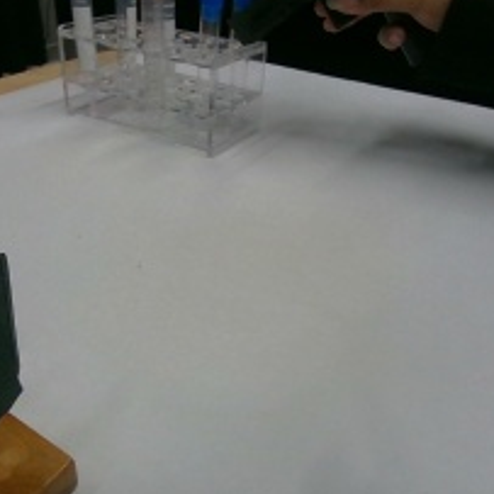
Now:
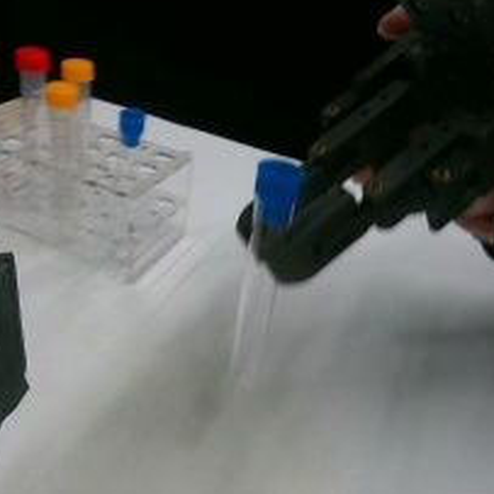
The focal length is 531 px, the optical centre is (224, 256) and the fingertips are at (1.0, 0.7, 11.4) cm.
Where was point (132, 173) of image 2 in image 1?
[212, 55]
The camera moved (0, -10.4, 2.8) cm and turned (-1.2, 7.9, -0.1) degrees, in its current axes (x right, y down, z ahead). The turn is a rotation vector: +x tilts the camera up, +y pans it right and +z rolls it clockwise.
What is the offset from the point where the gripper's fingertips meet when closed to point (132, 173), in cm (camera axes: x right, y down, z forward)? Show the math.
Match in image 1: (212, 55)
Lens distortion: small
Without the rotation = (212, 55) rotated by (1.2, -7.9, 0.1) degrees = (138, 39)
Shift in y = 39 - 173 = -134 px
Pixels from centre = 39 - 256 = -217 px
Depth = (focal length * move down - pixels from centre * move ahead) / shift = (531 * (-10.4) - (-217) * 2.8) / (-134) = (-5522.4 - (-607.6)) / (-134) = -4914.8 / (-134) = 36.7 cm
Right of the camera = (x - centre x) * depth / focal length = (132 - 224) * 36.7 / 531 = -6.4 cm
Down from the camera = (y - centre y) * depth / focal length = (173 - 256) * 36.7 / 531 = -5.7 cm
Offset = (right, down, depth) - fingertips = (-6.4, -5.7, 36.7) - (1.0, 0.7, 11.4) = (-7.4, -6.4, 25.3) cm
Between the fingers? no
